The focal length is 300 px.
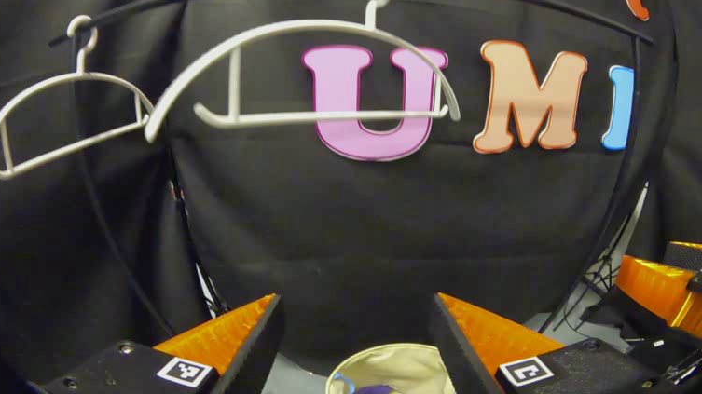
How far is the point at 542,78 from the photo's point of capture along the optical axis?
0.533m

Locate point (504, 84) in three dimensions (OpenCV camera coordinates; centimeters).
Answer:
(33.5, -27.0, 54.0)

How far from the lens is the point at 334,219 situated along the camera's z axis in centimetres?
68.8

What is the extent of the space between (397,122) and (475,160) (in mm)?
205

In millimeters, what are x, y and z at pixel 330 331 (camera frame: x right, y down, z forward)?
(-65, 477, 843)

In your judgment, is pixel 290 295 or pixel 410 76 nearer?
pixel 410 76

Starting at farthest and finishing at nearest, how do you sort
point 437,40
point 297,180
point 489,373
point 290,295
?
point 290,295
point 297,180
point 437,40
point 489,373

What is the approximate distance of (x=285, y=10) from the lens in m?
0.505

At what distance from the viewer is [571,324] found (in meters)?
1.068

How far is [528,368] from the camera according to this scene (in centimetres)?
6.8

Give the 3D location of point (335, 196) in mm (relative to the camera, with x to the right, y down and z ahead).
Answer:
(-35, -2, 664)

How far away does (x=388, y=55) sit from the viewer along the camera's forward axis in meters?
0.543

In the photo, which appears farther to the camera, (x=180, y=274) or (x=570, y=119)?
(x=180, y=274)

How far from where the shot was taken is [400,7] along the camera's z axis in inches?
19.41

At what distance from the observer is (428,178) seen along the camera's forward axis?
2.112 ft

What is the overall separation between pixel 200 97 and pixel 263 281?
1.842ft

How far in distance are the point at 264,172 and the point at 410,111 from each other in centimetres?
35.5

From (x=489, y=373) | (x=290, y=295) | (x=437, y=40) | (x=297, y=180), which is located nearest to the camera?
(x=489, y=373)

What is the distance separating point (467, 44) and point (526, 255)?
0.643 m

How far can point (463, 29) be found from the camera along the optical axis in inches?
19.81

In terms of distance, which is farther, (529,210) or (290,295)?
(290,295)

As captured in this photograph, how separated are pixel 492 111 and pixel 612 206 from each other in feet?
1.463

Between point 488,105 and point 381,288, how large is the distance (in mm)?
582
